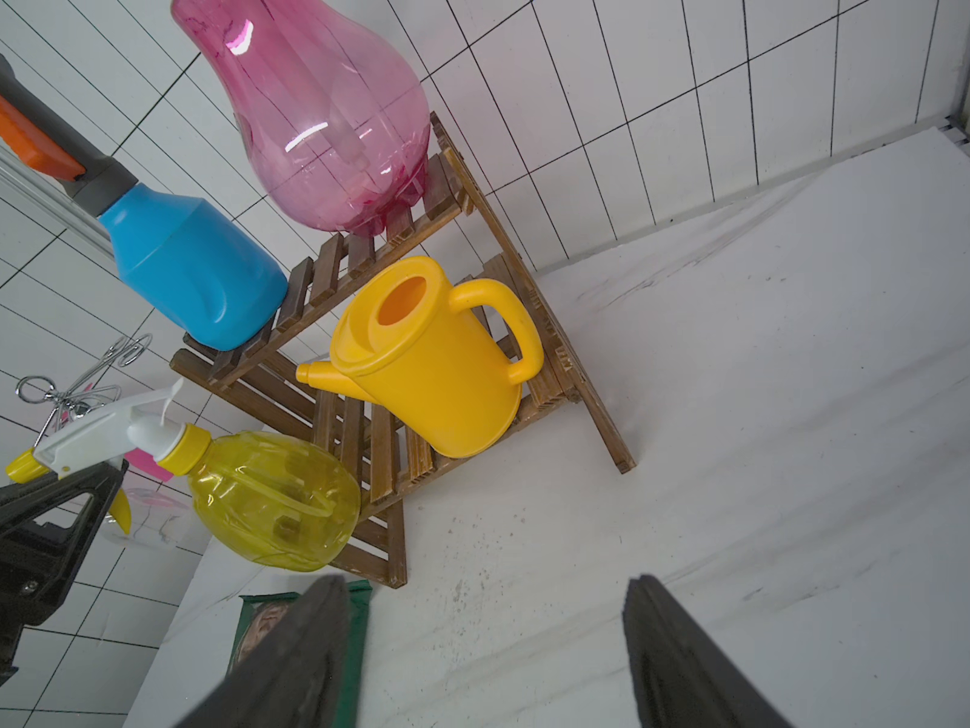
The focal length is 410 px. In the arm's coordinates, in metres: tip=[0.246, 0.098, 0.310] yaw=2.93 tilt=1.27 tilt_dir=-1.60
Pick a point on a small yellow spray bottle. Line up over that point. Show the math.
Small yellow spray bottle: pixel (274, 491)
Where the gripper would land: (700, 718)
Gap right in the image ≈ -0.213 m
Gap up in the image ≈ 0.107 m
Image right, in the arm's axes = (cos(yaw), sin(yaw)) = (cos(2.93), sin(2.93)) = (-0.978, 0.210)
Image up, in the arm's axes = (-sin(yaw), cos(yaw)) = (-0.210, -0.978)
Move = gap right × image right + gap up × image up = -0.213 × (-0.978, 0.210) + 0.107 × (-0.210, -0.978) = (0.186, -0.149) m
Target = tip + move = (0.246, 0.098) + (0.186, -0.149) = (0.432, -0.051) m
Distance to move = √(0.186² + (-0.149)²) = 0.238 m
Lined up already (within 0.02 m)? 0.238 ≥ 0.02, so no
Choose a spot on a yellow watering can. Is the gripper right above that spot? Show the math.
Yellow watering can: pixel (419, 360)
Where the gripper would land: (700, 718)
Gap right in the image ≈ -0.075 m
Gap up in the image ≈ 0.145 m
Image right, in the arm's axes = (cos(yaw), sin(yaw)) = (cos(2.93), sin(2.93)) = (-0.978, 0.210)
Image up, in the arm's axes = (-sin(yaw), cos(yaw)) = (-0.210, -0.978)
Move = gap right × image right + gap up × image up = -0.075 × (-0.978, 0.210) + 0.145 × (-0.210, -0.978) = (0.043, -0.158) m
Target = tip + move = (0.246, 0.098) + (0.043, -0.158) = (0.289, -0.060) m
Distance to move = √(0.043² + (-0.158)²) = 0.164 m
Lined up (within 0.02 m)? 0.164 ≥ 0.02, so no
